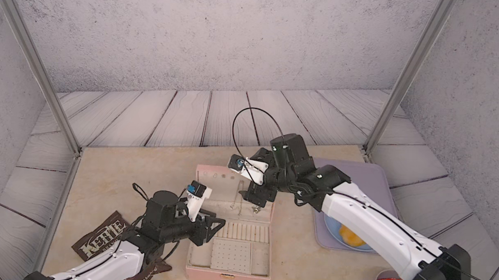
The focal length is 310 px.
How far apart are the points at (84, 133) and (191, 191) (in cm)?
68.8
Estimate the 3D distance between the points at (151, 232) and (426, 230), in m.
0.855
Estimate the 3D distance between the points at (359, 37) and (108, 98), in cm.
83.7
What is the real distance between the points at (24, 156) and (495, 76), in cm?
124.1
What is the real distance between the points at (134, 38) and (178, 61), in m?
0.150
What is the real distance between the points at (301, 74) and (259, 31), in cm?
21.3
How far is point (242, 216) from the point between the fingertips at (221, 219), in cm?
13.5
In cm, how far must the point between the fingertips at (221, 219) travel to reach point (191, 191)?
14.1
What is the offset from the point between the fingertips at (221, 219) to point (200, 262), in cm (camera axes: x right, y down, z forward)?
-5.5, 12.9, 5.6
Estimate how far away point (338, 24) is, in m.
0.912
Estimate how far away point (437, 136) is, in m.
0.910
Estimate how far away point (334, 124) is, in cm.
118.8
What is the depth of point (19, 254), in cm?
90.3
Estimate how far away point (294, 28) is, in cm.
92.0
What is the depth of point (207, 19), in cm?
90.2
